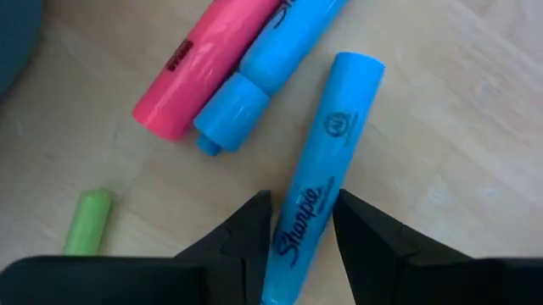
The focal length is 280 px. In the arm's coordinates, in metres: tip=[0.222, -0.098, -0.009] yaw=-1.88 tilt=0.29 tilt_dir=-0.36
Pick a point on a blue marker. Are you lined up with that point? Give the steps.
Blue marker: at (327, 161)
Where the gripper would land: (299, 201)
Gap right in the image ≈ 0.007 m
Gap up in the image ≈ 0.018 m
Image right, in the arm's axes = (cos(yaw), sin(yaw)) = (cos(-1.88), sin(-1.88)) = (-0.304, -0.953)
Image up, in the arm's axes = (-sin(yaw), cos(yaw)) = (0.953, -0.304)
Move = gap right × image right + gap up × image up = 0.007 × (-0.304, -0.953) + 0.018 × (0.953, -0.304) = (0.015, -0.012) m
New position = tip + move = (0.222, -0.098) + (0.015, -0.012) = (0.237, -0.110) m
Distance to move = √(0.015² + (-0.012)²) = 0.019 m
Lined up (within 0.02 m)? 0.019 < 0.02, so yes
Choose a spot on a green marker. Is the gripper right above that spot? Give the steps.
Green marker: at (87, 222)
Where the gripper would land: (299, 201)
Gap right in the image ≈ -0.081 m
Gap up in the image ≈ -0.007 m
Image right, in the arm's axes = (cos(yaw), sin(yaw)) = (cos(-1.88), sin(-1.88)) = (-0.304, -0.953)
Image up, in the arm's axes = (-sin(yaw), cos(yaw)) = (0.953, -0.304)
Move = gap right × image right + gap up × image up = -0.081 × (-0.304, -0.953) + (-0.007) × (0.953, -0.304) = (0.018, 0.079) m
New position = tip + move = (0.222, -0.098) + (0.018, 0.079) = (0.240, -0.019) m
Distance to move = √(0.018² + 0.079²) = 0.081 m
Lined up (within 0.02 m)? 0.081 ≥ 0.02, so no
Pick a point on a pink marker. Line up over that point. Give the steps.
Pink marker: at (208, 63)
Where the gripper would land: (299, 201)
Gap right in the image ≈ -0.032 m
Gap up in the image ≈ 0.051 m
Image right, in the arm's axes = (cos(yaw), sin(yaw)) = (cos(-1.88), sin(-1.88)) = (-0.304, -0.953)
Image up, in the arm's axes = (-sin(yaw), cos(yaw)) = (0.953, -0.304)
Move = gap right × image right + gap up × image up = -0.032 × (-0.304, -0.953) + 0.051 × (0.953, -0.304) = (0.058, 0.015) m
New position = tip + move = (0.222, -0.098) + (0.058, 0.015) = (0.280, -0.083) m
Distance to move = √(0.058² + 0.015²) = 0.060 m
Already lined up (within 0.02 m)? 0.060 ≥ 0.02, so no
